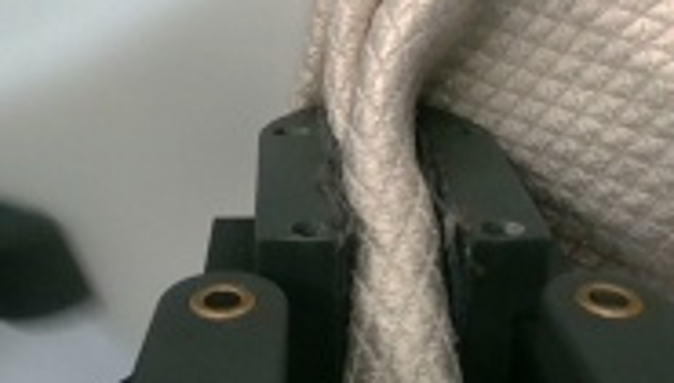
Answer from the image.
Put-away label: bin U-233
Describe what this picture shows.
A black gripper is at a strand of beige, rope-like fabric, with a textured beige cloth on the right and a pale surface behind.
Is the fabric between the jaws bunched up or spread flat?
It is bunched up into a narrow strand.
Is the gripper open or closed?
Closed on some fabric
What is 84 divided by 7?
12
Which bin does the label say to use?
U-233
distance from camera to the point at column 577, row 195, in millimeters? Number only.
100
